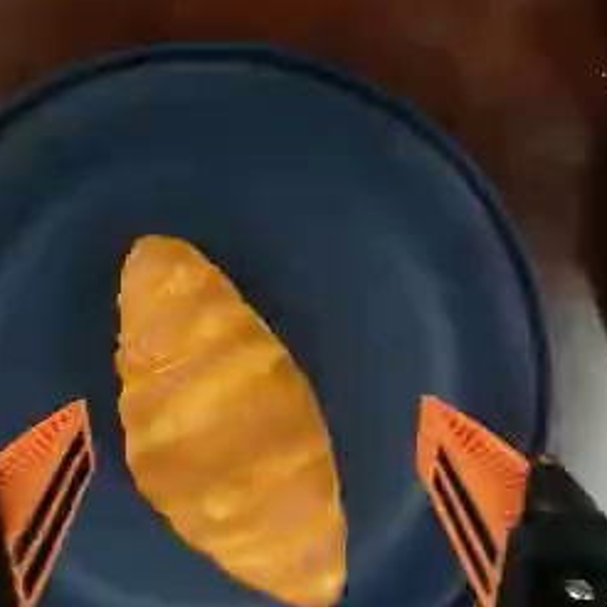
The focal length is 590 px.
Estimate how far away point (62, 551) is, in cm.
22.5
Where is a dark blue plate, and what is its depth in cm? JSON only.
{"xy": [346, 218], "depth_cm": 22.6}
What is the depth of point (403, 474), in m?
0.235
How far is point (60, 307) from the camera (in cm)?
22.0
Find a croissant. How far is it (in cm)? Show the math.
Pixel: (225, 435)
Edge pixels: (198, 251), (250, 585)
Apparent size = sqrt((250 - 198)^2 + (585 - 251)^2) = 338 px
Real size: about 11.6 cm
Depth = focal length * real size / apparent size = 590 * 11.6 / 338 = 20.2 cm
